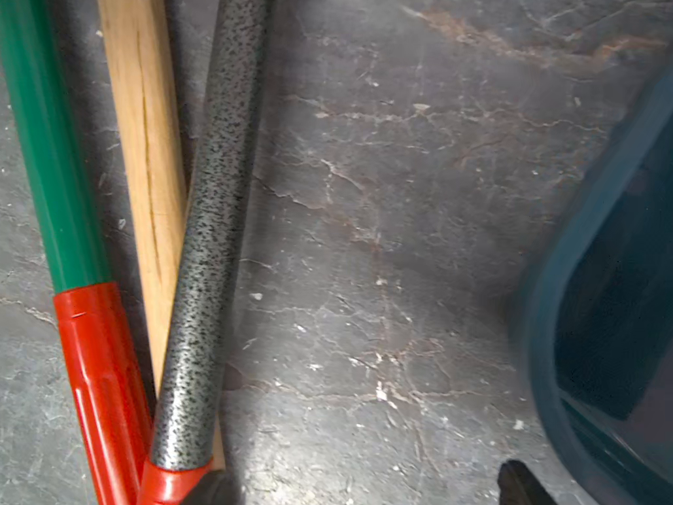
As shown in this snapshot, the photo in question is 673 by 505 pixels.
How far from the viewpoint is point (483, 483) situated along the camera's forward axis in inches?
7.73

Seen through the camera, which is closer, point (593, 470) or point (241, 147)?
point (593, 470)

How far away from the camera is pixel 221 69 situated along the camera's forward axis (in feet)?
0.568

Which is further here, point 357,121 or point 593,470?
point 357,121

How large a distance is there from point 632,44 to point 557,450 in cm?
18.4

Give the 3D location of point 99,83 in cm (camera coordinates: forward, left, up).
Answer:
(21.9, 11.3, 7.5)

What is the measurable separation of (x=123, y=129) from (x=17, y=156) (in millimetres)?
66

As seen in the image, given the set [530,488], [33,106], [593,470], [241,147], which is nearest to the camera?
[530,488]

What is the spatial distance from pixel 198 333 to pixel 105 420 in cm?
5.7

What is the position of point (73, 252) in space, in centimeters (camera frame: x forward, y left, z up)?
(18.8, 10.8, 0.0)

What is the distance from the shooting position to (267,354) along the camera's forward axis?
206mm

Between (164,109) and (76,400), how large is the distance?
0.118 m

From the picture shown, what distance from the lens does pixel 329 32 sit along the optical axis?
0.702ft

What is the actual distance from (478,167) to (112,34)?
16.9cm

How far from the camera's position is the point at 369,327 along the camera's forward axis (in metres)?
0.204

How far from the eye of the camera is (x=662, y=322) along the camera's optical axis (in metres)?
0.196

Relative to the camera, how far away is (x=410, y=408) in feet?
0.658

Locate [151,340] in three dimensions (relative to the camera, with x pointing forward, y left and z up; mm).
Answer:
(192, 78, -35)

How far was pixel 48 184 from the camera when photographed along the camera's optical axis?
0.190 metres

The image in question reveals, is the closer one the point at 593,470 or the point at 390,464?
the point at 593,470

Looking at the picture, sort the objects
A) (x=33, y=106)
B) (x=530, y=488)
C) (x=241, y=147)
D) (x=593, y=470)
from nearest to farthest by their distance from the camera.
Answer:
1. (x=530, y=488)
2. (x=593, y=470)
3. (x=241, y=147)
4. (x=33, y=106)

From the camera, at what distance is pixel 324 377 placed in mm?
204

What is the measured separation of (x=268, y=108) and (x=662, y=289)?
20.3cm
